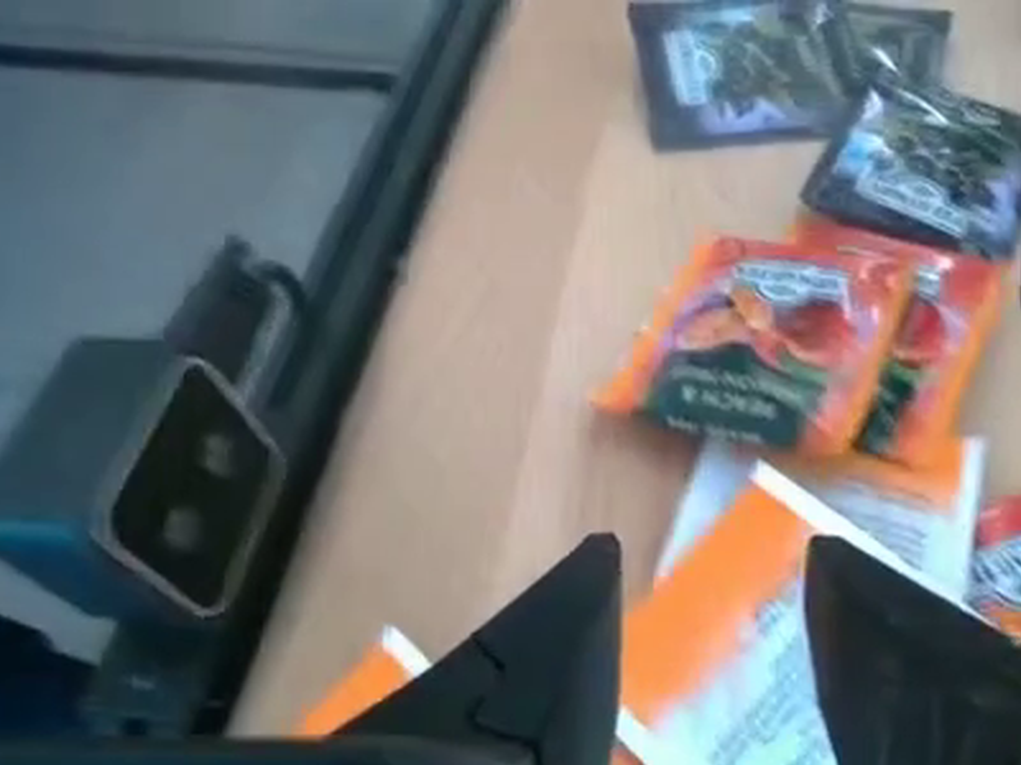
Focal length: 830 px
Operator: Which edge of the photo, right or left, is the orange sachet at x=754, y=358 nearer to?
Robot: Right.
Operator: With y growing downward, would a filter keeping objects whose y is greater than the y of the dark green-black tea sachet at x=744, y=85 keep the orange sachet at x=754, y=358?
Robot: Yes.
